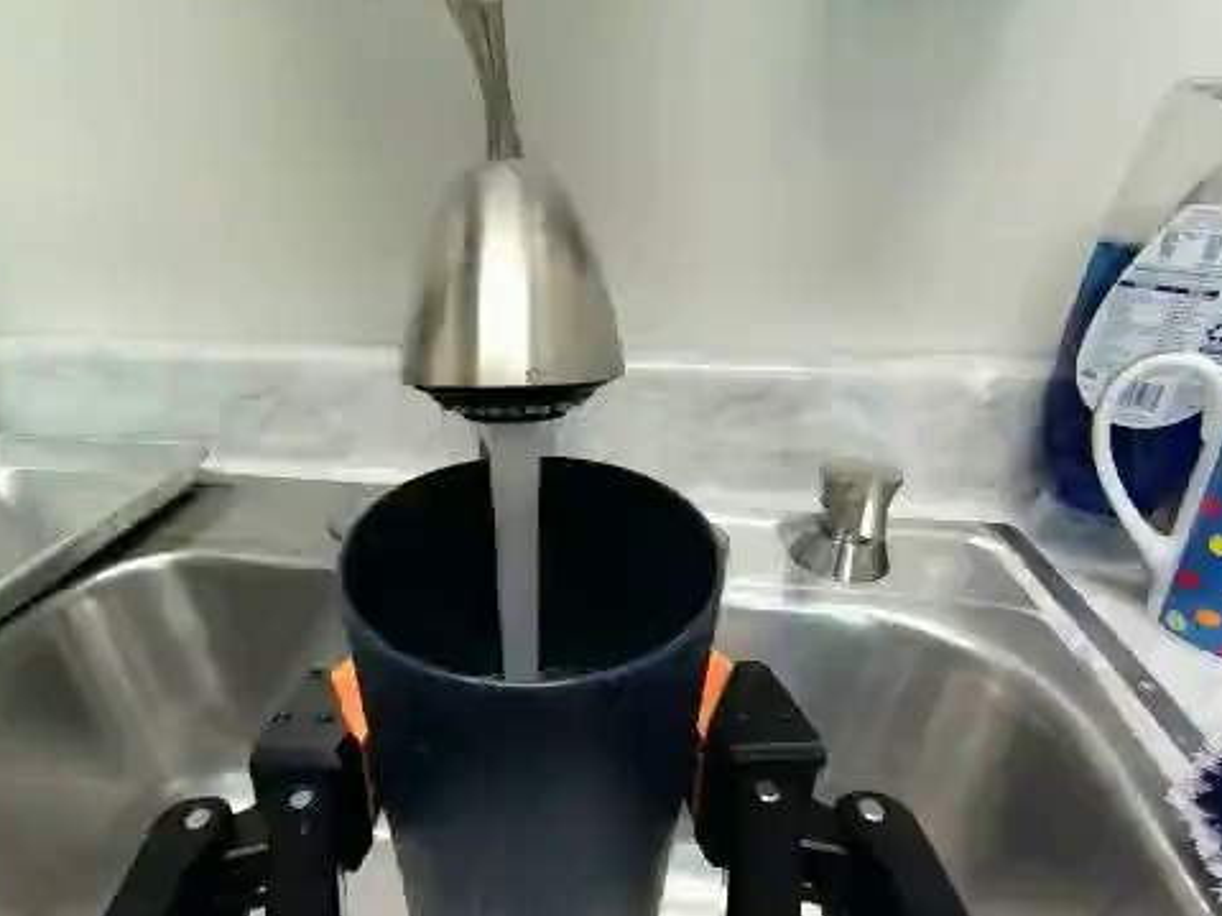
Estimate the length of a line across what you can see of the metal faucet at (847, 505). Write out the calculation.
Actual size ≈ 6.6 cm
Opposite edges: (836, 579), (854, 460)
Apparent size = sqrt((854 - 836)^2 + (579 - 460)^2) = 120 px
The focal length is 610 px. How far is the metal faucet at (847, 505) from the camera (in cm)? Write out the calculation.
Distance = focal length * actual size / apparent size = 610 * 6.6 / 120 = 33.5 cm
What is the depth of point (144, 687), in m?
0.391
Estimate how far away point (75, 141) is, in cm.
41.7
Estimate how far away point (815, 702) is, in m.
0.328
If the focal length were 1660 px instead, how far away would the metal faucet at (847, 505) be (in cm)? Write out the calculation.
Distance = focal length * actual size / apparent size = 1660 * 6.6 / 120 = 91.3 cm
